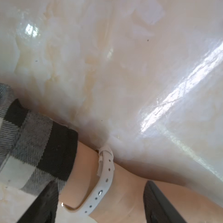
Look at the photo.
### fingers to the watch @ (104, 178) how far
2.3 centimeters

